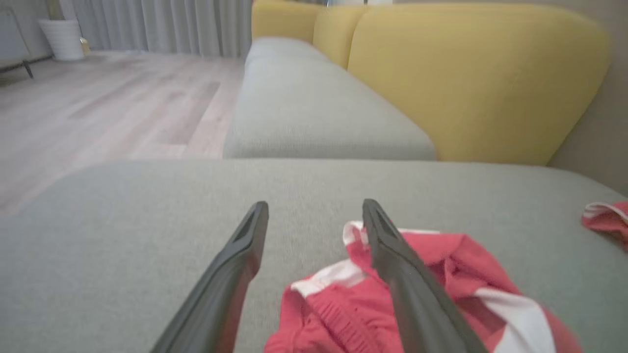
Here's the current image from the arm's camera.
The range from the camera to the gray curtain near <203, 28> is 302 cm.
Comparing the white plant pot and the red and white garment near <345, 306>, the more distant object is the white plant pot.
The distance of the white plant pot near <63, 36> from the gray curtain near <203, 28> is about 145 cm.
